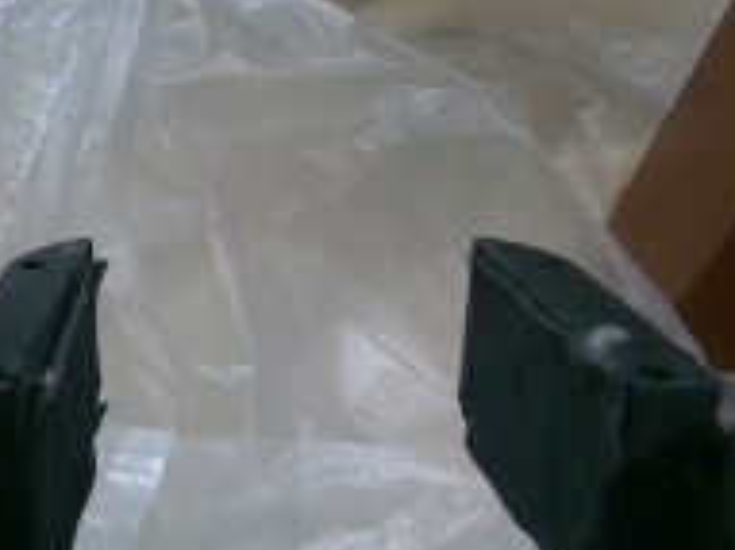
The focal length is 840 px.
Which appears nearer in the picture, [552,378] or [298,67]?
[552,378]

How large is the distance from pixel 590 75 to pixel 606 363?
24.0 cm

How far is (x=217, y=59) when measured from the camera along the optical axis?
0.479 feet

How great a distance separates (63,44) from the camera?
111mm

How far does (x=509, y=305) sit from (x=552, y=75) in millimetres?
227

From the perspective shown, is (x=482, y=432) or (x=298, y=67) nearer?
(x=482, y=432)

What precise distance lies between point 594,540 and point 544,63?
249 millimetres

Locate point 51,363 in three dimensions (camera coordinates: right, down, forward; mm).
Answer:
(-29, 8, 74)

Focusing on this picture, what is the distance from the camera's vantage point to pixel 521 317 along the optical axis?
3.56 inches

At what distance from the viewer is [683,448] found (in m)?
0.08

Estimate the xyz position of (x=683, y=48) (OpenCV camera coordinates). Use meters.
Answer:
(0.099, -0.073, 0.285)

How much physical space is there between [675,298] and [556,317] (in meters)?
0.08

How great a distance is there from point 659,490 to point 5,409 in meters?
0.06

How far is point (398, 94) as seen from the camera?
15.8 cm

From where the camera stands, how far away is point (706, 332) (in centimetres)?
16.1

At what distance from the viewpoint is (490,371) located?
3.84 inches

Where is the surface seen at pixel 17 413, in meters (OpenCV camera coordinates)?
(-0.029, 0.011, 0.065)

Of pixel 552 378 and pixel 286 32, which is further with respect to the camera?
pixel 286 32

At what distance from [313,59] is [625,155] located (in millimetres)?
162

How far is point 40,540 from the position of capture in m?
0.07

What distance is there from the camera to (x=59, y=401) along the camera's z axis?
0.07m
